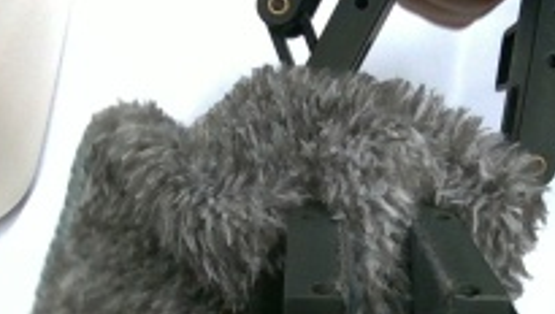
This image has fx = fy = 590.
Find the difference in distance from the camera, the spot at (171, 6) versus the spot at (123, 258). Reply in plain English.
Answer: The spot at (171, 6) is more remote from the camera than the spot at (123, 258) by 225 millimeters.
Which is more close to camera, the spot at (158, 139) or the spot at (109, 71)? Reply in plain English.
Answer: Of the spot at (158, 139) and the spot at (109, 71), the lower depth value goes to the spot at (158, 139).
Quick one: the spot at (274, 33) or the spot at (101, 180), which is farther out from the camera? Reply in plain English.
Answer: Of the spot at (101, 180) and the spot at (274, 33), the one farther from the camera is the spot at (274, 33).
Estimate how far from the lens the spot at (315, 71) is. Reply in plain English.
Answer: The camera sees the spot at (315, 71) at a depth of 135 millimeters.
